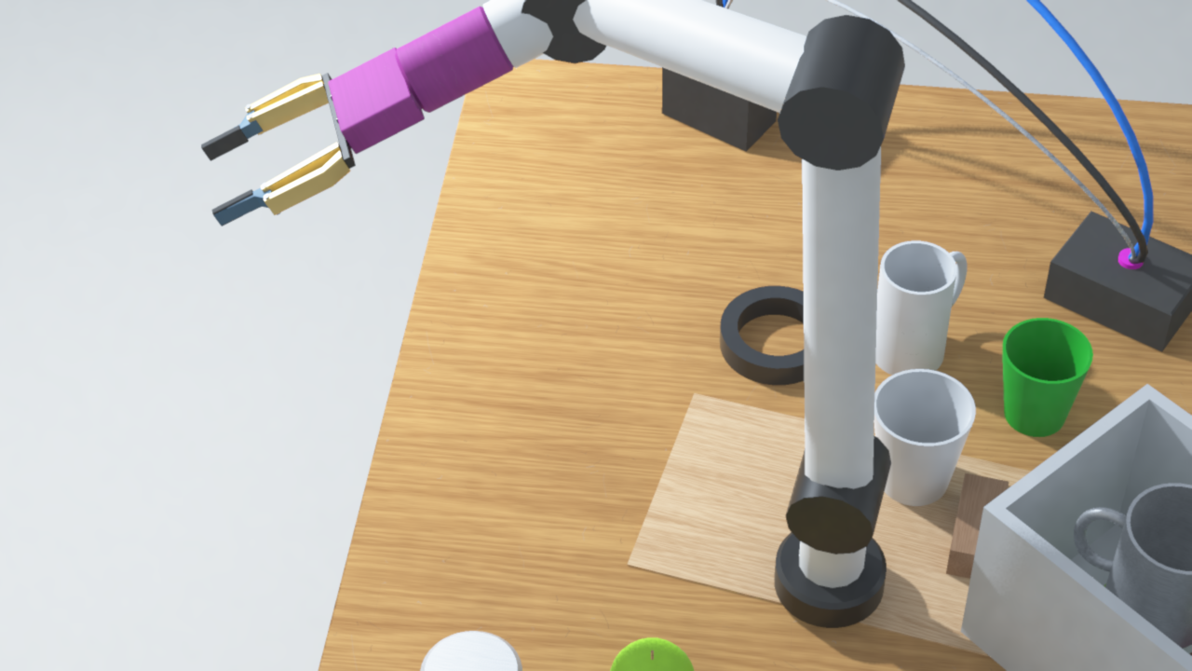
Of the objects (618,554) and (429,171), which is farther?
(429,171)

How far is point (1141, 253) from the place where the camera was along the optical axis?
1990 mm

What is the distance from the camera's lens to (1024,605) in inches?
68.13

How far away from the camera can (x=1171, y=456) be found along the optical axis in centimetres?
179.6

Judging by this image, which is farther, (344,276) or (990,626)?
(344,276)

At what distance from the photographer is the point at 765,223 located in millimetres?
2179

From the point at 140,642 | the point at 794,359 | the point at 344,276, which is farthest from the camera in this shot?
the point at 344,276

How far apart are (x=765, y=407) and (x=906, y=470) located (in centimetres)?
18.0

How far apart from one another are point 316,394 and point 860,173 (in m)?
1.837

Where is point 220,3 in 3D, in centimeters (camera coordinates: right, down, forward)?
(-67.6, -59.7, 385.5)

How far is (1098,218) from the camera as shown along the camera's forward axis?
6.883ft

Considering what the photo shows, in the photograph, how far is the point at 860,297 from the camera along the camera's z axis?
1574mm

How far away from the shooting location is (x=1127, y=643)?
64.69 inches

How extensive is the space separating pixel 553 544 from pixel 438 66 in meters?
0.466

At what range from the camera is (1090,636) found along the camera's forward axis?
1.678 m

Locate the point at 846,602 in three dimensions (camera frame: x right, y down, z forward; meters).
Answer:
(0.212, 0.225, 1.811)

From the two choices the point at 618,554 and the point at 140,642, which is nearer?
the point at 618,554

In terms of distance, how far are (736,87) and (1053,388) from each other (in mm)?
548

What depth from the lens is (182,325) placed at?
331.1cm

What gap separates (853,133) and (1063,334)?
0.599m

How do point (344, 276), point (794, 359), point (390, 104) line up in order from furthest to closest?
point (344, 276) → point (794, 359) → point (390, 104)

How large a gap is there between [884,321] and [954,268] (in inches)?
3.24

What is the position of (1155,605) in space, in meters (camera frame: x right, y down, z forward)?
(0.437, 0.211, 1.675)
